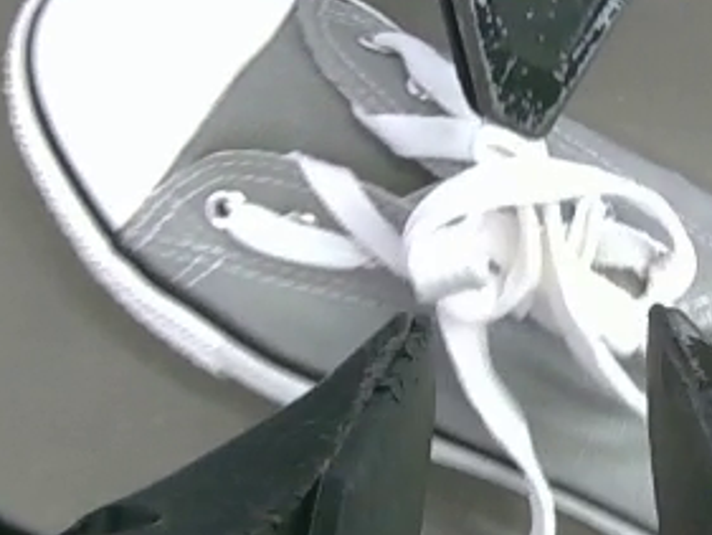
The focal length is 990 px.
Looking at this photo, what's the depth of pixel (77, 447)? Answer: 25 centimetres
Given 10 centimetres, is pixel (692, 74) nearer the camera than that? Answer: no
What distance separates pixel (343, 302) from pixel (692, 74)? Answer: 12 centimetres
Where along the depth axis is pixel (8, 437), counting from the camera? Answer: 25 centimetres
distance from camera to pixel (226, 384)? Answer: 25 centimetres
